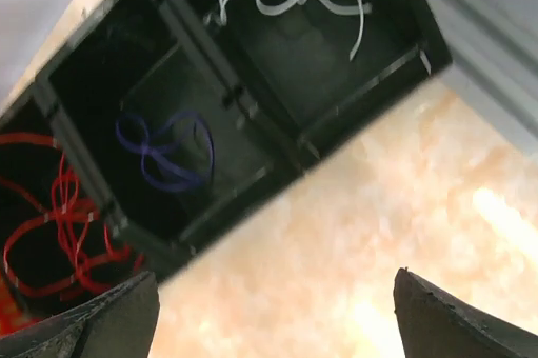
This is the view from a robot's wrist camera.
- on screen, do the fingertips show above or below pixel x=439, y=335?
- The fingertips appear above pixel x=439, y=335 in the photo.
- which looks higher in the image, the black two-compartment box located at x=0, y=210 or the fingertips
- The black two-compartment box located at x=0, y=210 is higher in the image.
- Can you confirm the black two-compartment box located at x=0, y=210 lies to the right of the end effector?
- No
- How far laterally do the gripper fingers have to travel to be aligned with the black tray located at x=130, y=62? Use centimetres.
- From here, 12.6 cm to the left.
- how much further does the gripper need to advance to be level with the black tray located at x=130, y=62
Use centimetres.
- Around 24.1 cm forward.
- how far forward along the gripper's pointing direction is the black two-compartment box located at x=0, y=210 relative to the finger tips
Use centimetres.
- Around 15.4 cm to go.
